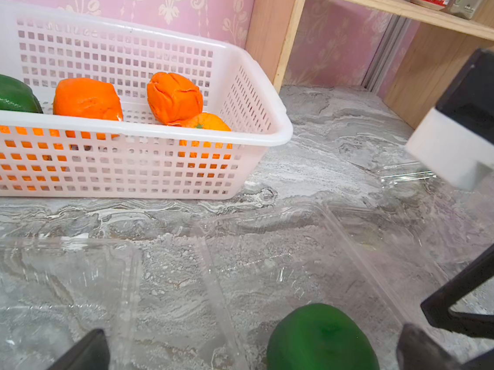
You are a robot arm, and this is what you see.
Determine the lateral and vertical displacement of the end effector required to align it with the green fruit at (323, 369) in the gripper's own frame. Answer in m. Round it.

0.04 metres right; 0.08 metres down

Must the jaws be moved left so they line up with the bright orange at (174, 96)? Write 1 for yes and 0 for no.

1

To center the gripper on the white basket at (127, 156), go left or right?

Left

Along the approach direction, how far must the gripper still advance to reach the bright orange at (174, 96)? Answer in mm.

About 322 millimetres

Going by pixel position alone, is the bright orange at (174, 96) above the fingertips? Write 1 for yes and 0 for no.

1

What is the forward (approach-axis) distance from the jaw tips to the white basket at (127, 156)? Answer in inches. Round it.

About 7 inches

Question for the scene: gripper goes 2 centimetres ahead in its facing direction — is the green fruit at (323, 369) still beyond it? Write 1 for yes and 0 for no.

1

